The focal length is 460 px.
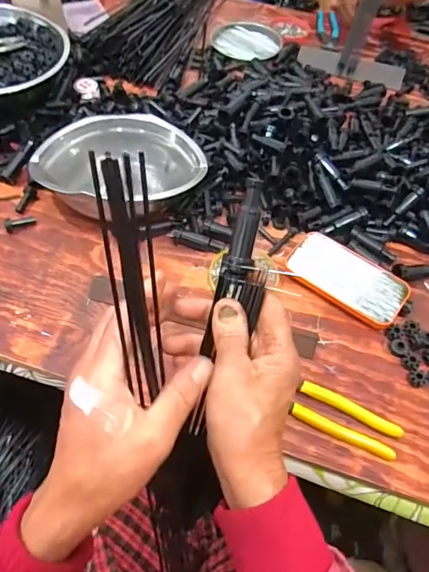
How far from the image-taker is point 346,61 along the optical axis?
0.855 m

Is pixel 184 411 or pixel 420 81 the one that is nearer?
pixel 184 411

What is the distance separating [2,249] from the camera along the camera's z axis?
0.577 meters

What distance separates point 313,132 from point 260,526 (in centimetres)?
56.8

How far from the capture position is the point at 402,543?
1.046 m

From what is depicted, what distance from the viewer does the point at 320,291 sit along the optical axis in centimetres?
55.9

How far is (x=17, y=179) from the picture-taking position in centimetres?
63.8

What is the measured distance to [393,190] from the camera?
2.007 feet

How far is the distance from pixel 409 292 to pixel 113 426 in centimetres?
41.1

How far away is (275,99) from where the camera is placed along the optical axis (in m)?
0.729

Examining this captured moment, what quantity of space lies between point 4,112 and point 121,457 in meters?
0.603

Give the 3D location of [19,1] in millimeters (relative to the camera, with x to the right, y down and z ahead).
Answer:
(-323, -473, 759)

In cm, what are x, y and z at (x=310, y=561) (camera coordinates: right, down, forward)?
(5.9, 17.0, 28.2)

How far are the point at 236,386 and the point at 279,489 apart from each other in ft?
0.228

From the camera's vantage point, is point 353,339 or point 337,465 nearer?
point 337,465

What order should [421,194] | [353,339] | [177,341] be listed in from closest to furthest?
1. [177,341]
2. [353,339]
3. [421,194]

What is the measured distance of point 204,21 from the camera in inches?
37.52

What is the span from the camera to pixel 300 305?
552 mm

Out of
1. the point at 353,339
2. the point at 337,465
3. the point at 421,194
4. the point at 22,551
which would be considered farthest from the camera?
the point at 421,194

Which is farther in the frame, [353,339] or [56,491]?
[353,339]

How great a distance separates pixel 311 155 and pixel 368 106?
0.695ft

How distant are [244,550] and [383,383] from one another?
0.267 metres

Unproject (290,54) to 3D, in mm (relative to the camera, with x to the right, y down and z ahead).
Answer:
(144, -439, 869)
